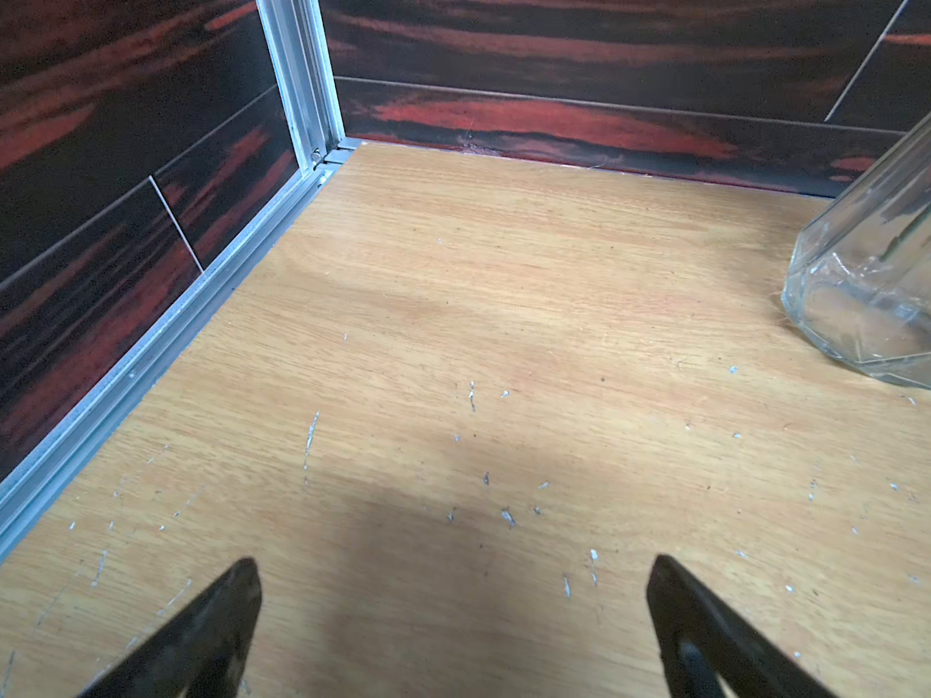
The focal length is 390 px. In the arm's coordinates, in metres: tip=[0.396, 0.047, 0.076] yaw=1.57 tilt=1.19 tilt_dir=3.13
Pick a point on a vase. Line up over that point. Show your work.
Vase: at (901, 272)
Going straight down, the gripper lands at: (445, 626)
Gap right in the picture ≈ 0.213 m
Gap up in the picture ≈ 0.122 m
Picture right, in the arm's axes = (cos(yaw), sin(yaw)) = (cos(1.57), sin(1.57)) = (0.001, 1.000)
Picture up, in the arm's axes = (-sin(yaw), cos(yaw)) = (-1.000, 0.001)
Move = gap right × picture right + gap up × picture up = 0.213 × (0.001, 1.000) + 0.122 × (-1.000, 0.001) = (-0.122, 0.213) m
New position = tip + move = (0.396, 0.047) + (-0.122, 0.213) = (0.274, 0.260) m
Length of the move = √((-0.122)² + 0.213²) = 0.245 m
Lined up before the move (within 0.02 m)? 0.245 ≥ 0.02, so no
